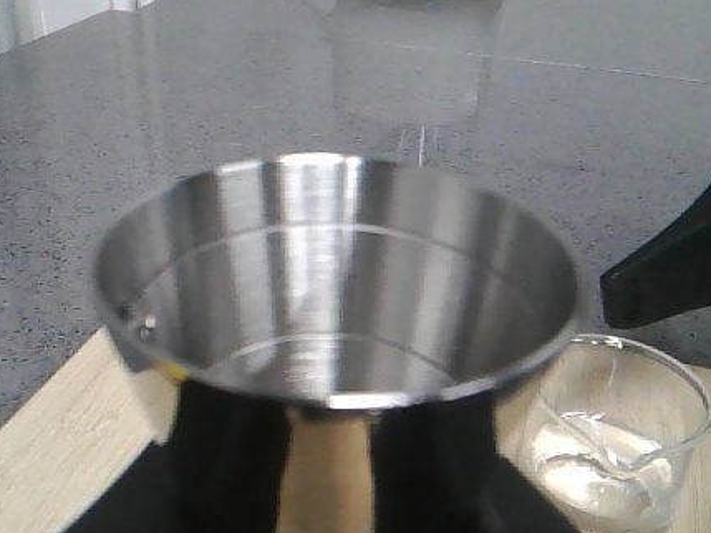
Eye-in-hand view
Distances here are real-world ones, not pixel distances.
How far are the point at column 199, row 510 and the point at column 542, row 439 from each other? Tell me briefly. Answer: Best guess: 21.0 centimetres.
I want to know how far the point at column 488, row 459 is from the camera. Tell me briefly. Answer: It's about 7.1 centimetres away.
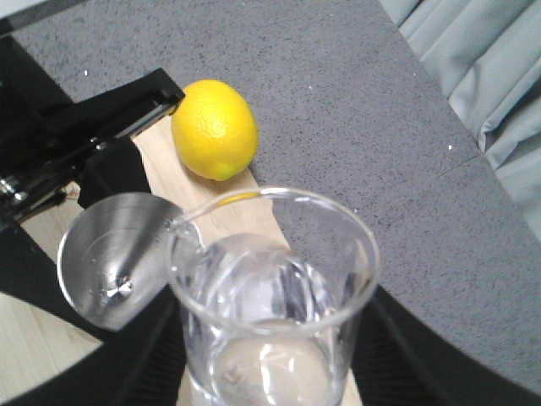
How far are the point at column 67, row 371 and the point at column 359, row 358 from each other? Tell me briefly. Answer: Best guess: 6.7 centimetres.
I want to know how far the point at column 490, row 266 is from the camera. Tell me briefly. Answer: It's about 46.6 centimetres away.
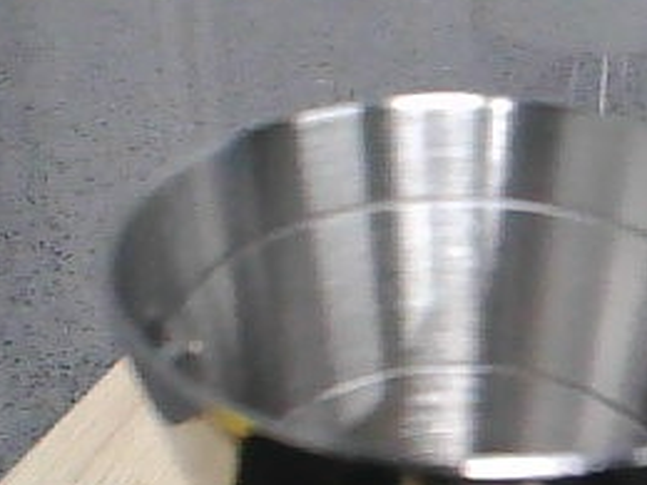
How far are the point at column 493, row 3 and the point at column 506, row 182 from each other? Tell me briefly. Answer: Best guess: 58.3 centimetres.
I want to know how far the point at column 185, row 396 is from the camera. Tell me briefly. Answer: It's about 6.4 centimetres away.
